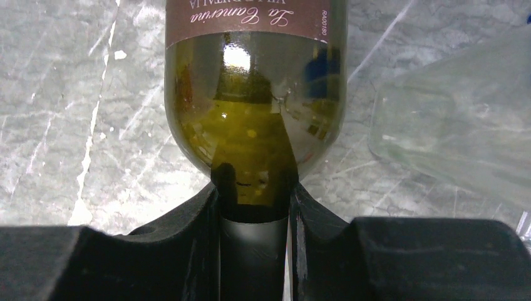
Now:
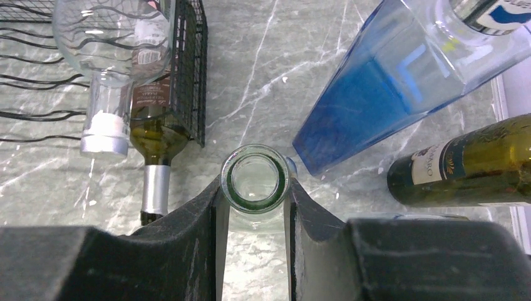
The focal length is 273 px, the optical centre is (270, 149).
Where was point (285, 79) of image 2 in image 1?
out of view
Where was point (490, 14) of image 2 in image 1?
out of view
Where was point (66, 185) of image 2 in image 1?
[75, 11]
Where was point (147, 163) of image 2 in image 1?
out of view
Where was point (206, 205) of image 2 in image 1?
on the gripper
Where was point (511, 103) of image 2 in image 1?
out of view
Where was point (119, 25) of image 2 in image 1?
out of view
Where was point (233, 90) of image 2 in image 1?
out of view
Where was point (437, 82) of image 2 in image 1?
out of view
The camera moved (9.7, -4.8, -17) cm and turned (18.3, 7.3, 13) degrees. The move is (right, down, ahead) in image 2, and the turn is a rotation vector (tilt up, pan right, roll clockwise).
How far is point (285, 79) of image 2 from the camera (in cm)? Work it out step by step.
Match in image 1: out of view, so can't triangulate
Depth by eye ≈ 41.5 cm
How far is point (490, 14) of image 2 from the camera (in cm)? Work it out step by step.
Match in image 1: out of view, so can't triangulate
Depth by eye ≈ 10.1 cm
